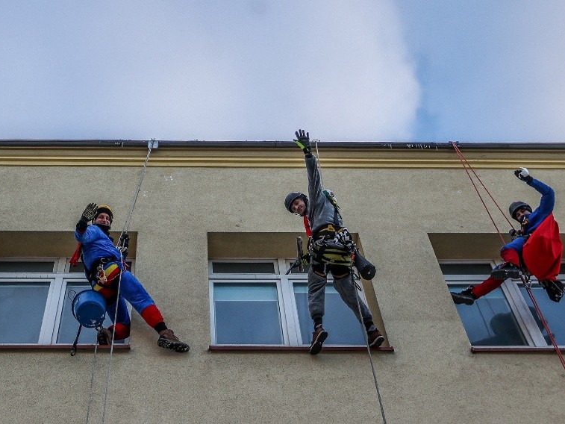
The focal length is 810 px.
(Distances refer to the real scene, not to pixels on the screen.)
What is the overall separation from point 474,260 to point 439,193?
36.2 inches

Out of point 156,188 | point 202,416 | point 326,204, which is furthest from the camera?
point 156,188

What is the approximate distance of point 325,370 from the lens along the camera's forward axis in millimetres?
6929

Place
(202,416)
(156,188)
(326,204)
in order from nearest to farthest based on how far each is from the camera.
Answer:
1. (202,416)
2. (326,204)
3. (156,188)

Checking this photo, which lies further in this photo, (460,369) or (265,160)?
(265,160)

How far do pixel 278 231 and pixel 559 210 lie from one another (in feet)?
10.9

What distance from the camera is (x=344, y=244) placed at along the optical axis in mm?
7498

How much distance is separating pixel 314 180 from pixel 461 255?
2.36m

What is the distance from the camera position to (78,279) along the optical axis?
8288 millimetres

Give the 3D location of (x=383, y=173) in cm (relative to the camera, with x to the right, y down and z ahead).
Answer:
(122, -46, 977)

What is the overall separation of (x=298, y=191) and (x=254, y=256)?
1.07 meters

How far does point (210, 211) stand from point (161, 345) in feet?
7.44

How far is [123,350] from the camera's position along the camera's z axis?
23.0 feet

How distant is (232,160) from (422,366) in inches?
150

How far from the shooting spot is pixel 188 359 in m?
6.96

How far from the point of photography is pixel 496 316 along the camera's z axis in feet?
27.2

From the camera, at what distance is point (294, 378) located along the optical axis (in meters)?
6.81

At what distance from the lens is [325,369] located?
6936 millimetres

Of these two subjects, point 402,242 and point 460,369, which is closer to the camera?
point 460,369

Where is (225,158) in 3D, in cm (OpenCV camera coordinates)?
(-69, -64, 978)

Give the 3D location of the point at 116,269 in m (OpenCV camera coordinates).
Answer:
(-1.50, 0.52, 7.31)

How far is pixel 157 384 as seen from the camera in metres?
6.66

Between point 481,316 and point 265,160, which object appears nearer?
point 481,316
